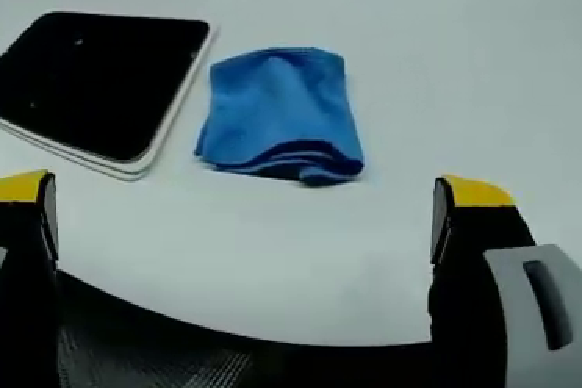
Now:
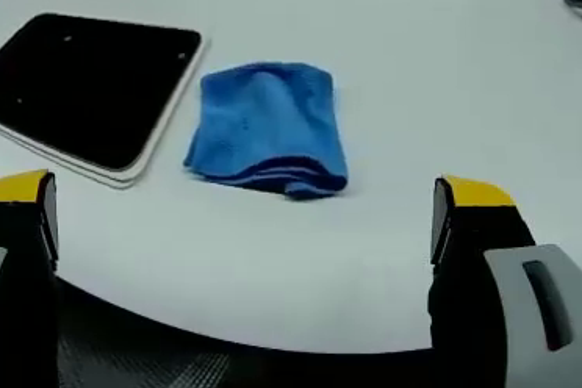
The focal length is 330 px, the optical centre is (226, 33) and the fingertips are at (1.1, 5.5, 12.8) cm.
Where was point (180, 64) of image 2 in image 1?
[188, 55]
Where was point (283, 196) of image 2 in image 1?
[297, 183]
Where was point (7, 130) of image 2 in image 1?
[15, 128]
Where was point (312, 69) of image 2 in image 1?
[322, 53]
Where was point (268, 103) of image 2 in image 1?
[279, 89]
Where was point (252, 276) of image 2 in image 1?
[266, 267]
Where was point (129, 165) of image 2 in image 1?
[137, 156]
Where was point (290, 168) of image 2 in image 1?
[303, 152]
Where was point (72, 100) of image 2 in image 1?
[80, 95]
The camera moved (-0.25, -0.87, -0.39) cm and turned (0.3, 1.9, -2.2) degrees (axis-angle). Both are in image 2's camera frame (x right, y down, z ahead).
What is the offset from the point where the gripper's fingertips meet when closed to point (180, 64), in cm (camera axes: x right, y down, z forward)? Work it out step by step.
In image 1: (188, 55)
Lens distortion: small
Without the rotation = (188, 55) rotated by (-0.3, -1.9, 2.2) degrees = (176, 55)
Parallax in y = 55 - 64 = -9 px, too small to triangulate
Depth by eye ≈ 27.8 cm
Right of the camera = (x - centre x) × depth / focal length = (180 - 226) × 27.8 / 330 = -3.9 cm
Down from the camera = (y - centre y) × depth / focal length = (64 - 33) × 27.8 / 330 = 2.6 cm
Offset = (right, down, depth) - fingertips = (-3.9, 2.6, 27.8) - (1.1, 5.5, 12.8) = (-5.0, -2.9, 15.0) cm
Between the fingers? no
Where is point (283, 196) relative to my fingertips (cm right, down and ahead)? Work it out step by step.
In image 1: (297, 183)
Lens distortion: too large to triangulate
Depth by eye ≈ 18.3 cm
Right of the camera ≈ 3.5 cm
Down from the camera ≈ 10.0 cm
Offset = (right, down, depth) - fingertips = (3.5, 10.0, 18.3) - (1.1, 5.5, 12.8) = (2.4, 4.5, 5.5) cm
Between the fingers? no
